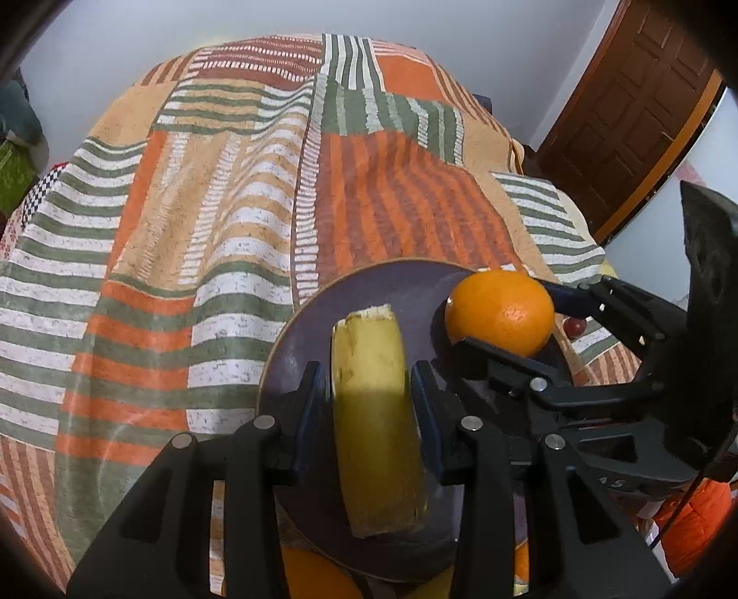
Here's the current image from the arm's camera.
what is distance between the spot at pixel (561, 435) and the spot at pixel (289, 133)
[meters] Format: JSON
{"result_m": 0.275}
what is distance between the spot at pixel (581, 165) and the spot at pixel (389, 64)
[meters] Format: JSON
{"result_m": 1.812}
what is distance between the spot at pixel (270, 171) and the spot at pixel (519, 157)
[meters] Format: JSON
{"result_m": 0.450}
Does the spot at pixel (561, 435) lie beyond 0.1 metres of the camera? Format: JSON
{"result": false}
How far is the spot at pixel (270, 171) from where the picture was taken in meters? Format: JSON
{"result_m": 0.190}
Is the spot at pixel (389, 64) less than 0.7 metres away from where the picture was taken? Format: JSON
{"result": true}
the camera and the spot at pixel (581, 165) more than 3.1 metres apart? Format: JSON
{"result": false}
